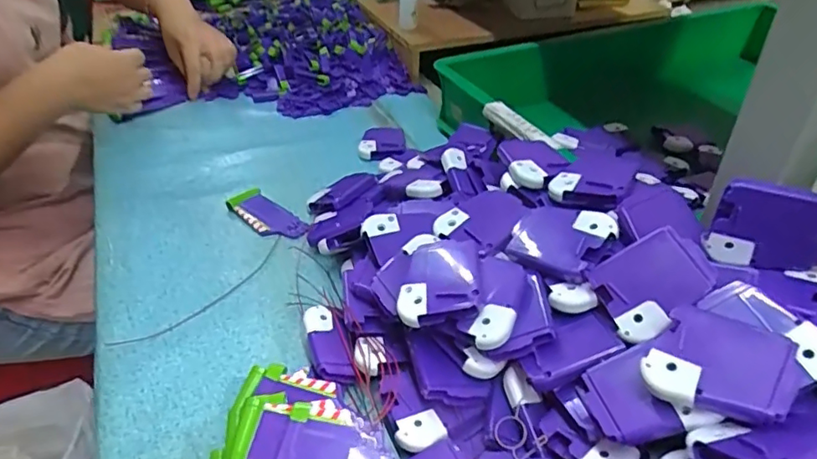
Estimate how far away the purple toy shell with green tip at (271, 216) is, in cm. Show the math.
Edges: (236, 194), (297, 238)
Actual size ≈ 7.2 cm
Size in the image = √((297 - 236)² + (238 - 194)²) = 75 px
Focal length ≈ 570 px
Depth = focal length · actual size / size in the image = 570 · 7.2 / 75 = 54.7 cm
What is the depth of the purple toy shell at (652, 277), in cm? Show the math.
Edges: (606, 310), (703, 251)
Actual size ≈ 6.5 cm
Size in the image = √((703 - 606)² + (310 - 251)²) = 114 px
Depth = focal length · actual size / size in the image = 570 · 6.5 / 114 = 32.5 cm
